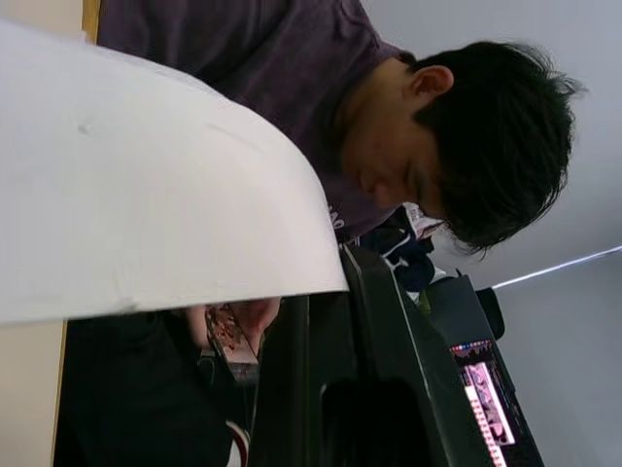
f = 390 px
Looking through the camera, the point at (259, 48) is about 16.5 inches away.
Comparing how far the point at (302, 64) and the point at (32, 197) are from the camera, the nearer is the point at (32, 197).
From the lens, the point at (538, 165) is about 14.2 inches away.
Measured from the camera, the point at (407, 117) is 17.1 inches away.
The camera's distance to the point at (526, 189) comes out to 14.4 inches.
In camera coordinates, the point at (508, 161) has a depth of 14.4 inches.
